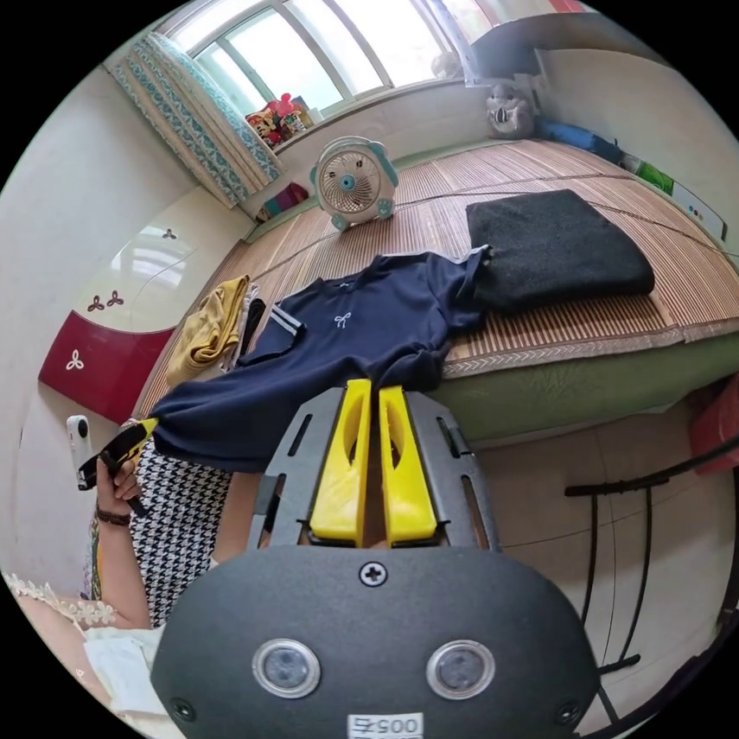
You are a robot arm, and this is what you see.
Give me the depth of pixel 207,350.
In this image, the depth of pixel 207,350 is roughly 56.6 centimeters.
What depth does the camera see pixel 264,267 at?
Seen from the camera, pixel 264,267 lies at a depth of 110.8 centimeters.
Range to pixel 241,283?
The distance between the lens and pixel 241,283 is 68.2 centimeters.
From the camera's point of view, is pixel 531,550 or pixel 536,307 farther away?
Of pixel 536,307 and pixel 531,550, the more distant from the viewpoint is pixel 531,550.
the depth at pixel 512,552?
Along the camera's viewing axis, pixel 512,552 is 53.7 centimeters out.
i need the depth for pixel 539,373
Measured from the camera, pixel 539,373 is 32.1 centimeters away.
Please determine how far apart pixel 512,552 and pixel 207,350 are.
Going straight from pixel 512,552 to pixel 207,350 covers 108.3 centimeters.
